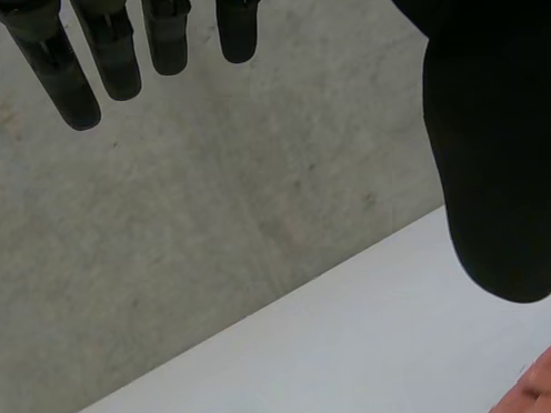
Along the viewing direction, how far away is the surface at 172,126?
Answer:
Approx. 64.5cm.
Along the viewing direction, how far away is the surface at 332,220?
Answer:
Approx. 73.5cm.
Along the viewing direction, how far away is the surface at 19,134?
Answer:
Approx. 57.0cm.
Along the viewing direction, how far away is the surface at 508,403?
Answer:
Approx. 28.6cm.
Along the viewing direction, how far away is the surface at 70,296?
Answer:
Approx. 58.5cm.
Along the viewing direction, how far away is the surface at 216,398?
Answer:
Approx. 45.7cm.
